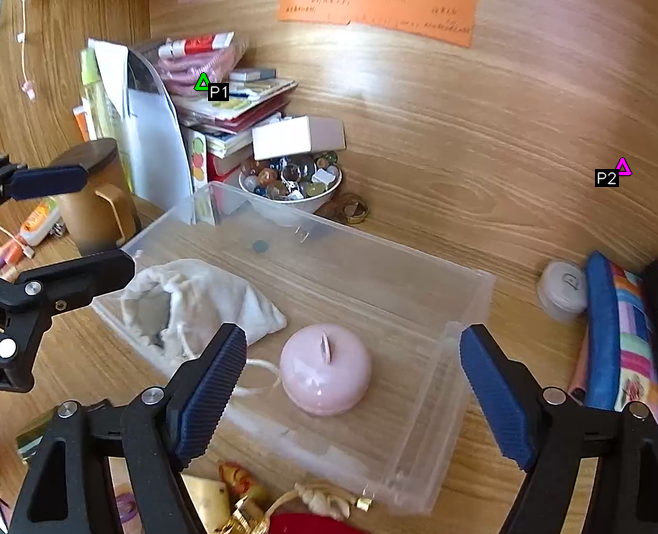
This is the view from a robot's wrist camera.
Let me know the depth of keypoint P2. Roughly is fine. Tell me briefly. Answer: I'd say 8 inches.
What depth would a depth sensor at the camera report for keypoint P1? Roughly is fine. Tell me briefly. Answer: Estimated at 11 inches.
